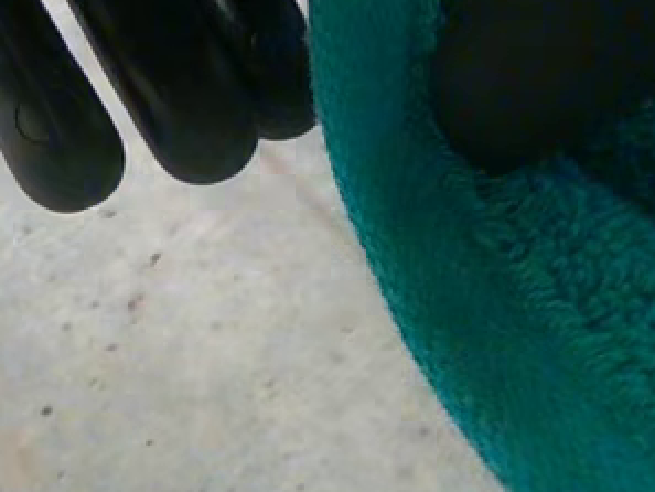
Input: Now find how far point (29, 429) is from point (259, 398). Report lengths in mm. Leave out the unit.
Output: 175
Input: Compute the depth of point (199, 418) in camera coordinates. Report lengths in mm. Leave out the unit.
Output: 646
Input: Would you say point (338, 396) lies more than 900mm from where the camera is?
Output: no
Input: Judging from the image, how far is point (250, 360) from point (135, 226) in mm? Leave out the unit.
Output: 156
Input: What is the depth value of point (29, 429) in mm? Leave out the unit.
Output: 654
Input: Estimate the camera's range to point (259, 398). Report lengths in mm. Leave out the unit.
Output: 648
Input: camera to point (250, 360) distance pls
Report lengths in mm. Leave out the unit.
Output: 660
